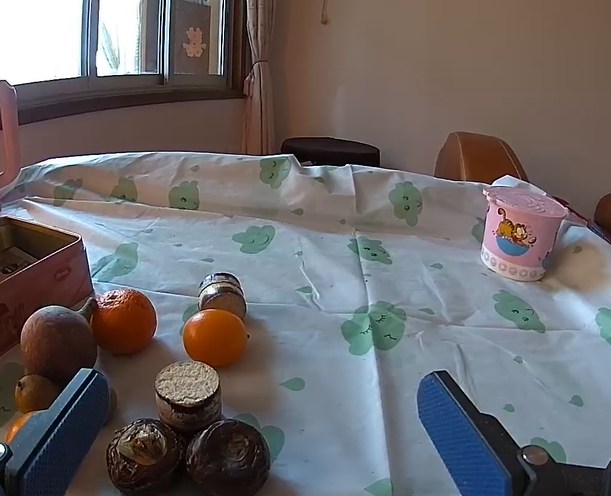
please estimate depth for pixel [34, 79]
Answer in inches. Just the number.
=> 42.4
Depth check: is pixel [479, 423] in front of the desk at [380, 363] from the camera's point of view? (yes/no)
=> yes
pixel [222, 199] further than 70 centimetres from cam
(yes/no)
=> no
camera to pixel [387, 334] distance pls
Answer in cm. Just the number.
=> 26.1
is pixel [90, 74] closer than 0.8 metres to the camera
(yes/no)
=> no
